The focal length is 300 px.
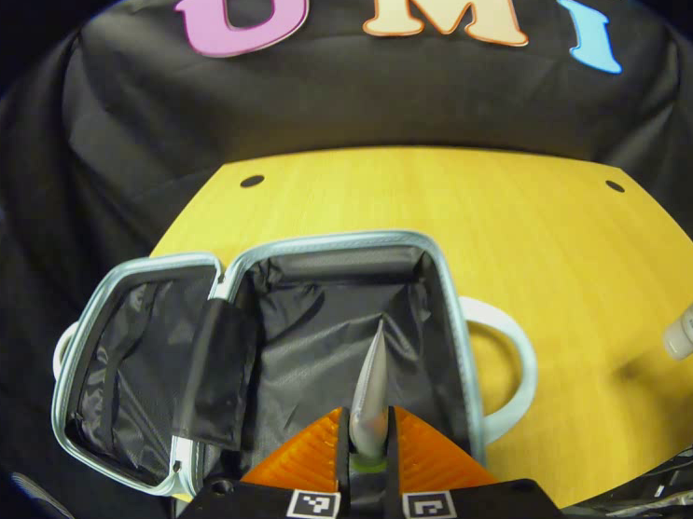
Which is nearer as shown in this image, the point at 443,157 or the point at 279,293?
the point at 279,293

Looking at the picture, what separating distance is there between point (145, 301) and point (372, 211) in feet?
1.234

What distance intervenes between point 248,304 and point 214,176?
54.1 cm

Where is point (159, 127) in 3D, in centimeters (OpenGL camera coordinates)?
(-48.0, 39.5, -57.7)

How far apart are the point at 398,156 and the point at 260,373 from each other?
1.859ft

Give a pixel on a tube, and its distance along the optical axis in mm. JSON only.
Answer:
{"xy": [369, 393], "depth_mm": 103}

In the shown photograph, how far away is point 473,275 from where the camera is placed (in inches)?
13.81

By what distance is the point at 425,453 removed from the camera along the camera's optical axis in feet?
0.278

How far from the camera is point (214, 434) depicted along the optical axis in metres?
0.184

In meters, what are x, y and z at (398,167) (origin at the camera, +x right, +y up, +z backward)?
(0.103, 0.219, -0.585)

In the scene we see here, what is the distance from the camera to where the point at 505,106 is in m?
0.523

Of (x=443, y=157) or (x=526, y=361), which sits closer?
(x=526, y=361)

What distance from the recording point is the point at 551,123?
0.521 m

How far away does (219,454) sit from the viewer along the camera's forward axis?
0.179 metres

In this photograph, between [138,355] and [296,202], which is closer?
[138,355]

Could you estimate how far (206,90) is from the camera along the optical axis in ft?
1.699

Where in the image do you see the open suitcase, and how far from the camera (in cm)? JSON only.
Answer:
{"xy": [337, 323], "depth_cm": 30.9}

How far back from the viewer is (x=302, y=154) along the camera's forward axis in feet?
2.271

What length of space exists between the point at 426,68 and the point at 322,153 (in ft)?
1.099
